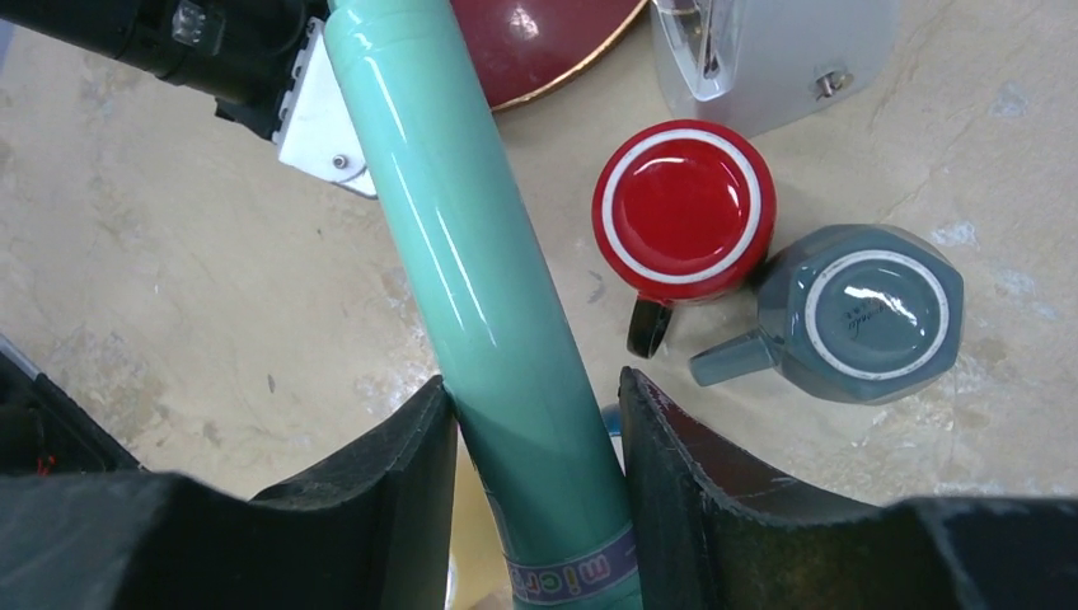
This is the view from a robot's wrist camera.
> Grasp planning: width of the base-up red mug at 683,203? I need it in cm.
7.6 centimeters
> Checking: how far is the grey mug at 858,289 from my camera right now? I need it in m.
0.201 meters
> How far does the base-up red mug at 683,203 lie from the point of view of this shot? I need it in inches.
9.6 inches
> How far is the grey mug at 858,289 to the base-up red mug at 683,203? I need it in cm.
8.0 centimeters
